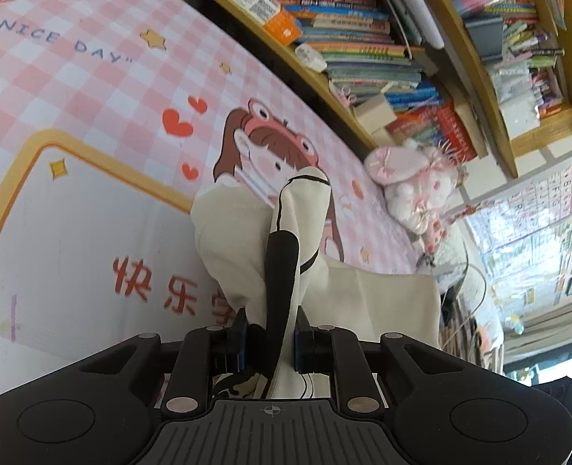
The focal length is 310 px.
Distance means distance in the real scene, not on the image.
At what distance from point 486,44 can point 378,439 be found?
2.019 ft

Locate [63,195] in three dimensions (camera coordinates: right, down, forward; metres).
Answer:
(-0.136, -0.024, 0.153)

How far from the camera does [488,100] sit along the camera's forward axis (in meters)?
0.501

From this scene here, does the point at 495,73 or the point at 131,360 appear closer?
the point at 131,360

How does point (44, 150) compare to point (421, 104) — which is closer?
point (44, 150)

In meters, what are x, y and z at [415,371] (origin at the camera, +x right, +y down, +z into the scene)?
(0.035, 0.037, 0.072)

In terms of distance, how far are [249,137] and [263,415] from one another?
1.032ft

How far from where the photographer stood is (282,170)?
360 millimetres

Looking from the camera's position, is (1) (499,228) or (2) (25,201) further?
(1) (499,228)

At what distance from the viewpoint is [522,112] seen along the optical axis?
477 millimetres

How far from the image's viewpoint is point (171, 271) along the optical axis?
7.74 inches

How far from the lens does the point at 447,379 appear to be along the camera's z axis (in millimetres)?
66

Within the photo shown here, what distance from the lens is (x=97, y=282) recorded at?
154 millimetres

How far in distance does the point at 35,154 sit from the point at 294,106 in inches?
15.96

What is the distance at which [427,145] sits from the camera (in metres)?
0.641

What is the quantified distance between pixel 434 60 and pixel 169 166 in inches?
25.42

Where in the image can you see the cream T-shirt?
[255,239]

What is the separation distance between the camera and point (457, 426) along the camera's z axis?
0.049 meters
